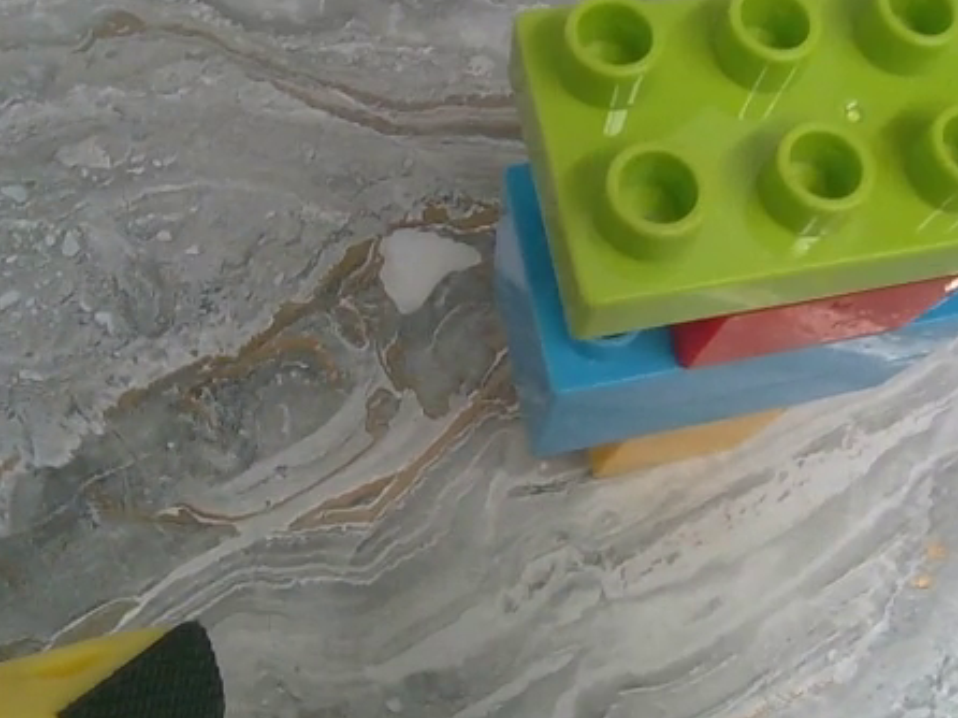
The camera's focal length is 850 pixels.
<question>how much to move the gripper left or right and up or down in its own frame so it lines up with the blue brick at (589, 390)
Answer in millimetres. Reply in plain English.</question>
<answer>The in-plane displacement from the gripper axis to the blue brick at (589, 390) amounts to 3 mm to the left and 24 mm up.</answer>
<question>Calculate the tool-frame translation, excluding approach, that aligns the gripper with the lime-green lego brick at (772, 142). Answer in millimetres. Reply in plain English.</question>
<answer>It's 15 mm to the right and 55 mm up.</answer>
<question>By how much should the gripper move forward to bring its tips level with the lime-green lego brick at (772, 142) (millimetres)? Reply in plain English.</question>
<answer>Approximately 13 mm.</answer>
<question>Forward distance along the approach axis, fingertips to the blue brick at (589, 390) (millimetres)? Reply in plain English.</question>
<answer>22 mm.</answer>
